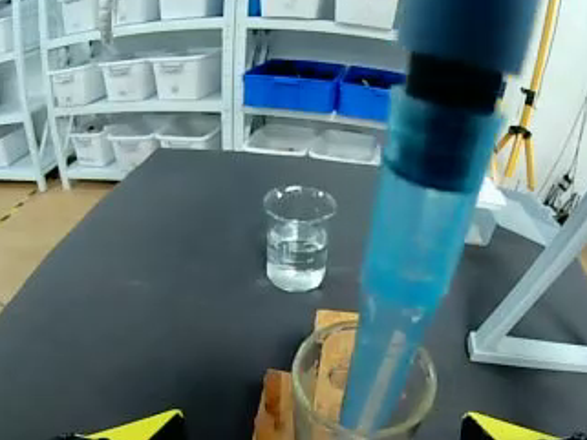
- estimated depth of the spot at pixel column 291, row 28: 1.53m
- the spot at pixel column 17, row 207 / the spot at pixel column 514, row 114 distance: 3.08m
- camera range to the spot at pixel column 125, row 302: 0.35m
